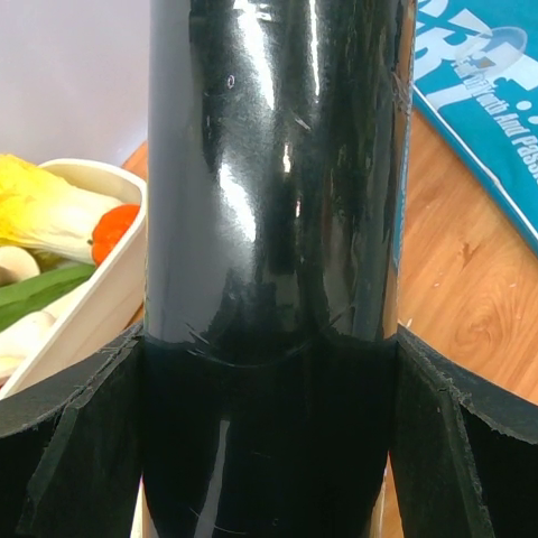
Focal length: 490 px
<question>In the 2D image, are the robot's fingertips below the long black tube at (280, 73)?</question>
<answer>Yes.</answer>
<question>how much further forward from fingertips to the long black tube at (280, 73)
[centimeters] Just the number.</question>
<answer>0.9</answer>
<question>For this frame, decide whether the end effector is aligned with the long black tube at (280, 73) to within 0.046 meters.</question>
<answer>No.</answer>
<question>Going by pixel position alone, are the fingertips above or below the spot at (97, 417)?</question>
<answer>Above.</answer>
